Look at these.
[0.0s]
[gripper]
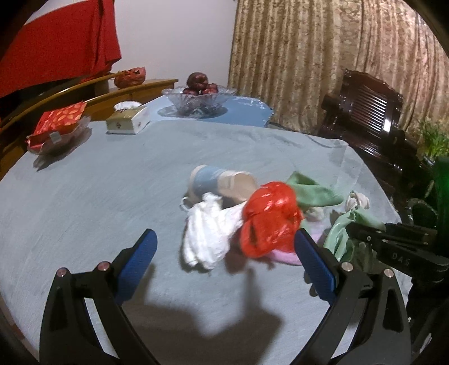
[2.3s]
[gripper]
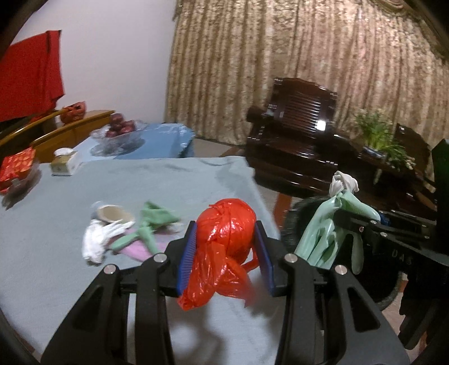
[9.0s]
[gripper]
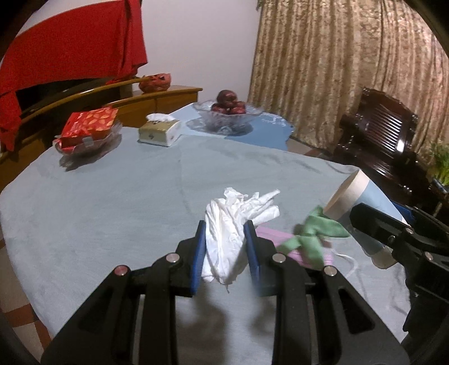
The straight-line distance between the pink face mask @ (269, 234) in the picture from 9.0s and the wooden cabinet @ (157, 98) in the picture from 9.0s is 1221 millimeters.
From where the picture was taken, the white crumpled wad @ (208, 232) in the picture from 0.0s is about 150 millimeters away.
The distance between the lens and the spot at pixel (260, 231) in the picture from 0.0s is 133 millimeters.
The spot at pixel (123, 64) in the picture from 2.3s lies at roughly 1369 millimeters from the camera.
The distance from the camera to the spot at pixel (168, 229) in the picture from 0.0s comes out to 201 millimeters.
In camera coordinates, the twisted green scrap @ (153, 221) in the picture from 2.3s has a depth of 275 millimeters.
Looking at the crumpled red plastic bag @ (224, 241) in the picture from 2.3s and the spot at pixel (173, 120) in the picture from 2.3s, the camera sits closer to the crumpled red plastic bag @ (224, 241) in the picture from 2.3s.
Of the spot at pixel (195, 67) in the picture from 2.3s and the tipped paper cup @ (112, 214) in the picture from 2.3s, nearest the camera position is the tipped paper cup @ (112, 214) in the picture from 2.3s.
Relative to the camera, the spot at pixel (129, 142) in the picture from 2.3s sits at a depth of 599 millimeters.
